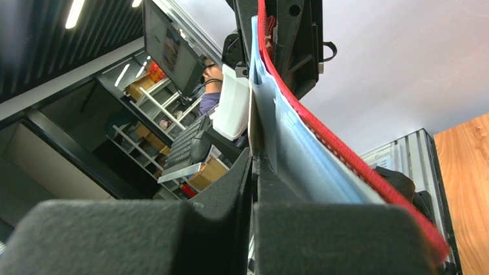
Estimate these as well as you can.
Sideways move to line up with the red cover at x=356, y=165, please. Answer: Right: 3.3 centimetres
